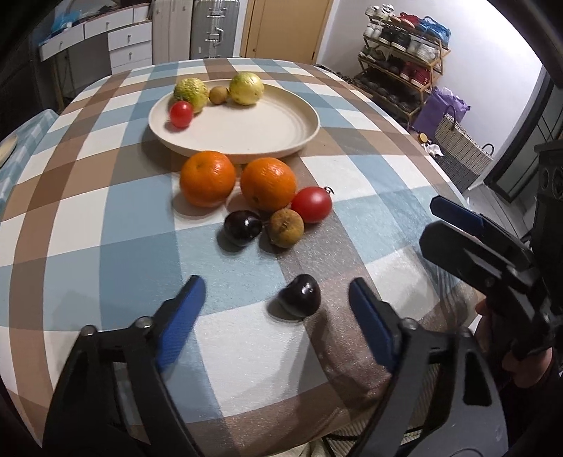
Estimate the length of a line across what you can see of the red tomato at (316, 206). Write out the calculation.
Real span ≈ 2.9 cm
Edges: (300, 190), (326, 216)
Apparent span = √((326 − 300)² + (216 − 190)²) = 37 px
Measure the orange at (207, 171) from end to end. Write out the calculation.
Real span ≈ 4.4 cm
Edges: (207, 150), (207, 207)
Apparent span = 207 − 150 = 57 px
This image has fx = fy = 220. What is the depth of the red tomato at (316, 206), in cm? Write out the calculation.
Depth = focal length × real span / apparent span = 220 × 2.9 / 37 = 17.2 cm
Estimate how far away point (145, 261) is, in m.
0.14
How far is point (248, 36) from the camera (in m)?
1.90
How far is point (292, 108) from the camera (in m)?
0.28
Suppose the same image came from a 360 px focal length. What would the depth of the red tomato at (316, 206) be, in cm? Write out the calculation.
Depth = focal length × real span / apparent span = 360 × 2.9 / 37 = 28.2 cm
